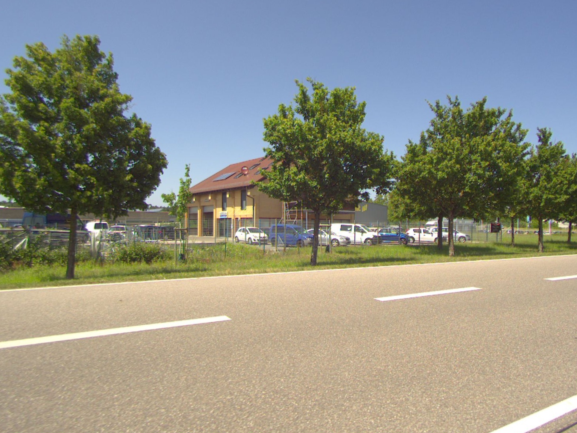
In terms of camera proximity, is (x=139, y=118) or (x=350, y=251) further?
(x=350, y=251)

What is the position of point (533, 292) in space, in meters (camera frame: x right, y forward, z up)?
(5.03, 8.08, -1.50)

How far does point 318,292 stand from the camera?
24.7ft

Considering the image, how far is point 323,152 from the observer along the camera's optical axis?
51.1ft

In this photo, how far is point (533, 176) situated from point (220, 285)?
92.2 feet

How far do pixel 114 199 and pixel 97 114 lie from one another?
2.55 m

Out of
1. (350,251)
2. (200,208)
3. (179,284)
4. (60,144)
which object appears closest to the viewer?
(179,284)

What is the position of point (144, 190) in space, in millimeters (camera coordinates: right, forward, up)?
(-4773, 12766, 828)

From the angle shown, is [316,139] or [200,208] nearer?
[316,139]

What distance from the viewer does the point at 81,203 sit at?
517 inches

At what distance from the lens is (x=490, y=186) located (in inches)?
810

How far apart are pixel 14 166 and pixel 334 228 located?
28.0 m

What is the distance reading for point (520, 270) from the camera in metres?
11.4

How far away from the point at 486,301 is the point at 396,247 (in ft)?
67.0

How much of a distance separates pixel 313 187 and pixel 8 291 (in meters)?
11.6

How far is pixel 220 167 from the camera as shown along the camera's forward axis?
6320 centimetres

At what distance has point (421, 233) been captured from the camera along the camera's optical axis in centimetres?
3981

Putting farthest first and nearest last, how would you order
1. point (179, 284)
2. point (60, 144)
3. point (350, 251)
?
point (350, 251) > point (60, 144) > point (179, 284)

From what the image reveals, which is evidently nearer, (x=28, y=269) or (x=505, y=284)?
(x=505, y=284)

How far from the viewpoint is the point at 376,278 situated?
9468mm

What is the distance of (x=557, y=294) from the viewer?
7.81 metres

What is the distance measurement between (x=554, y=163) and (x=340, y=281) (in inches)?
994

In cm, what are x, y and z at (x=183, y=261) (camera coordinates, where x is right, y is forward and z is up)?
(-525, 1932, -215)
